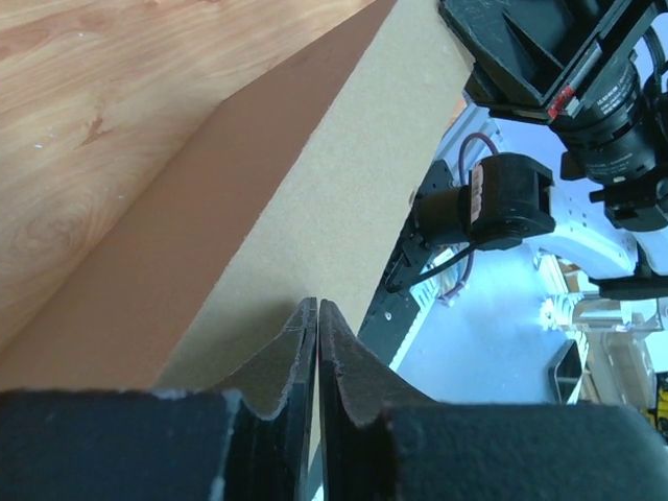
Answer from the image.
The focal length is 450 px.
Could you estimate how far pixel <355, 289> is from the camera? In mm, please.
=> 172 mm
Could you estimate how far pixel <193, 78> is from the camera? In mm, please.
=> 342 mm
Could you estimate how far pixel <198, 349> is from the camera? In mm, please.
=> 131 mm
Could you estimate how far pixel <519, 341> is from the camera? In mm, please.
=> 707 mm
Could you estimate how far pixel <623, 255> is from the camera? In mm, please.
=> 518 mm
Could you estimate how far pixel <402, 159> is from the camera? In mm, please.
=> 201 mm
